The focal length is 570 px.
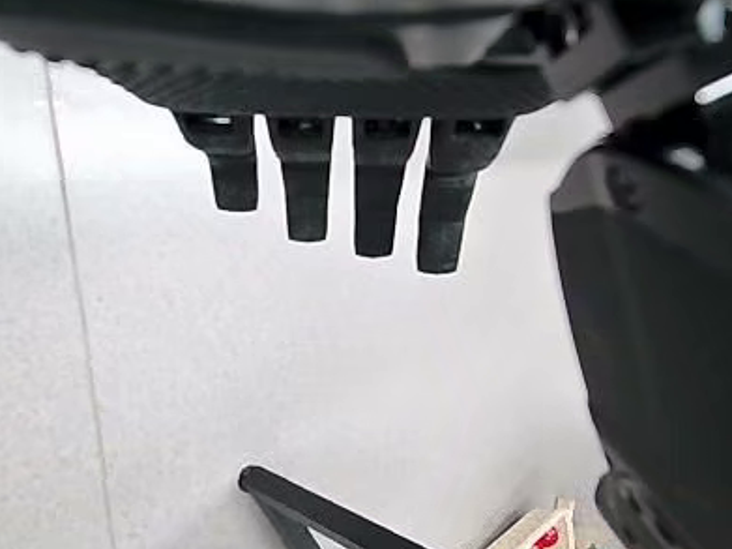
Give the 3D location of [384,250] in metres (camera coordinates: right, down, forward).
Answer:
(0.005, -0.007, 0.163)

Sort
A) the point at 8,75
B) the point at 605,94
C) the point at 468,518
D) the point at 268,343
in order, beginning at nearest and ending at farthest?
1. the point at 605,94
2. the point at 8,75
3. the point at 268,343
4. the point at 468,518

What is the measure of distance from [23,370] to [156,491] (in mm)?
190

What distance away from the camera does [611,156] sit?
63 millimetres

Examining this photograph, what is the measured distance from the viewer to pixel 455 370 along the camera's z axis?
3.290 ft

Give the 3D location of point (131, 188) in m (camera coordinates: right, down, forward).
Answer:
(-0.220, -0.081, 0.521)

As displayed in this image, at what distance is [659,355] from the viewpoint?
67mm

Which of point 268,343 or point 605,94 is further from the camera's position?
point 268,343

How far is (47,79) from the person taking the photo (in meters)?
0.461

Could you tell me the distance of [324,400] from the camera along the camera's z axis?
750mm

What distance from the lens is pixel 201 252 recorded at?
0.583 m

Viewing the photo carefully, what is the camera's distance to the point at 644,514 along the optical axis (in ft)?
0.259

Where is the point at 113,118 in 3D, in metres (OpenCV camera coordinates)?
(-0.230, -0.141, 0.504)

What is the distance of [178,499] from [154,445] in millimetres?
72

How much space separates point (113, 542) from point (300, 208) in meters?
0.528

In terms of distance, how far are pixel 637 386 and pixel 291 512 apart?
0.590 meters

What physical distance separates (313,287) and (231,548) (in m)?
0.324

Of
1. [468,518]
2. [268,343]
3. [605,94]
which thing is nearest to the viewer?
[605,94]

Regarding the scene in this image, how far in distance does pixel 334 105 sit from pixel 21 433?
1.665 ft

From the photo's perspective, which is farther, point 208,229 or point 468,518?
point 468,518

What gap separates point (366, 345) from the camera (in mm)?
807

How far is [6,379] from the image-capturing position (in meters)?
0.450

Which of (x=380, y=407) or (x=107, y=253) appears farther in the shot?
(x=380, y=407)
